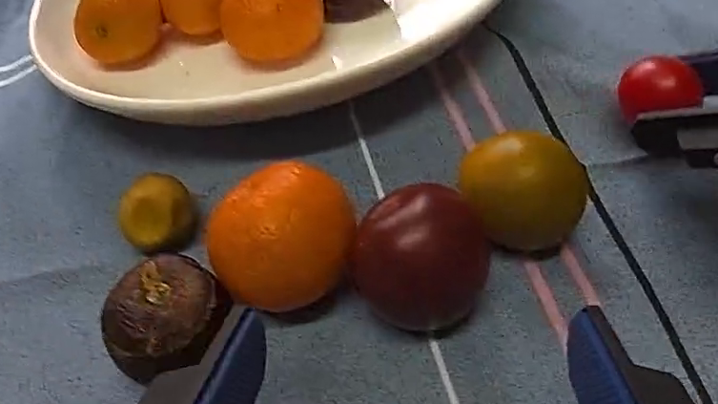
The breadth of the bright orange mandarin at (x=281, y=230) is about 4 cm.
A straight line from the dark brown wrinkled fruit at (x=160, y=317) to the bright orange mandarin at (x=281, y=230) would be 4 cm long.
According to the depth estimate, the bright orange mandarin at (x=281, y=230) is 16 cm from the camera.
